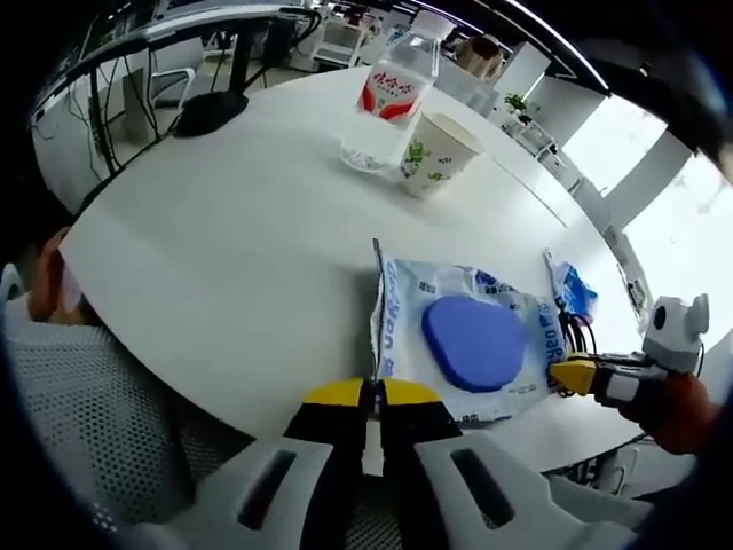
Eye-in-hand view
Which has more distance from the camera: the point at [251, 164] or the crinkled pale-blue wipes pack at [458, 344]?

the point at [251, 164]

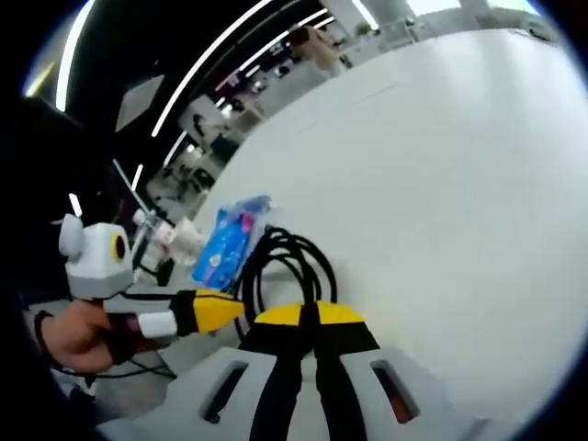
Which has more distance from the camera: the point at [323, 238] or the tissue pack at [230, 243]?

the tissue pack at [230, 243]

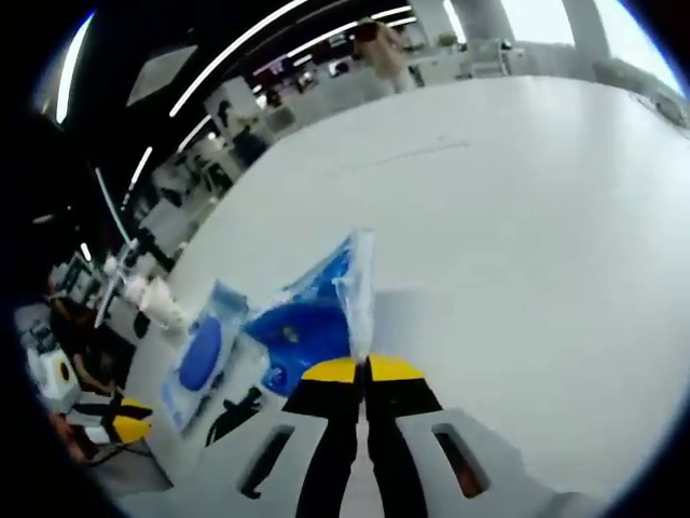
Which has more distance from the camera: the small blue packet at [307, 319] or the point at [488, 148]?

the point at [488, 148]

